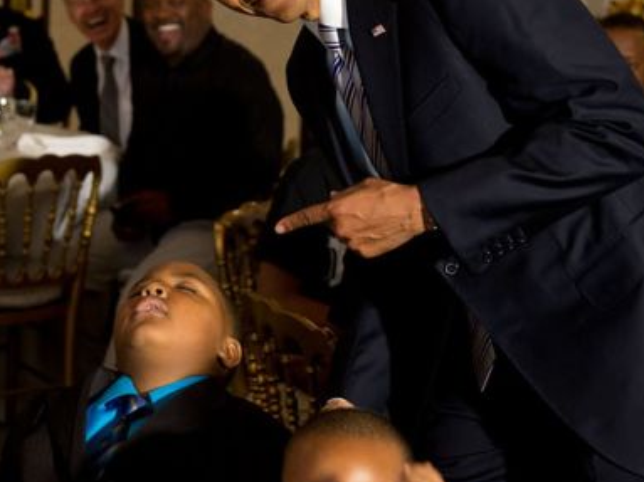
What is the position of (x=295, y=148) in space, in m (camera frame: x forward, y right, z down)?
(6.27, -0.10, -0.34)

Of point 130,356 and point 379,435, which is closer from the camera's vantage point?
point 379,435

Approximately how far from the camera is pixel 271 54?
7.52 meters

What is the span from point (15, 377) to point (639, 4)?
313cm

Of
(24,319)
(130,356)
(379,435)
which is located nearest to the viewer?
(379,435)

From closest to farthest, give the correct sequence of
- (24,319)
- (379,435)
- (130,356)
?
1. (379,435)
2. (130,356)
3. (24,319)

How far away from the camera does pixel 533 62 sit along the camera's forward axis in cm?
212

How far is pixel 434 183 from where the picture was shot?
82.8 inches

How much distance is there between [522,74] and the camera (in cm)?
213

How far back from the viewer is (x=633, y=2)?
271 inches

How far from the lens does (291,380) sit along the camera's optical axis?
2865mm

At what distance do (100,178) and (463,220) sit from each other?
2733mm

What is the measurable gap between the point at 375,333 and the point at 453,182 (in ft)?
1.18

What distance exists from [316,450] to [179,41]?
331 cm

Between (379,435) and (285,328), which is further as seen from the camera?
(285,328)

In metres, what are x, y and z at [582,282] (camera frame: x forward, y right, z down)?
(2.18, 0.33, 0.05)

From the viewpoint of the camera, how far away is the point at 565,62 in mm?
2111

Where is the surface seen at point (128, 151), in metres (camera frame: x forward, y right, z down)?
(5.20, -0.59, -0.27)

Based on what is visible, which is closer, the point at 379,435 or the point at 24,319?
the point at 379,435

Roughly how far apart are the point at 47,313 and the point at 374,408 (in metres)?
2.60

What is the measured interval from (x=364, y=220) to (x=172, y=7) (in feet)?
9.96

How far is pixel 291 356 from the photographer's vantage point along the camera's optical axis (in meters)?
2.84

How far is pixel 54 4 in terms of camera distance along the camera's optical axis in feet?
25.0
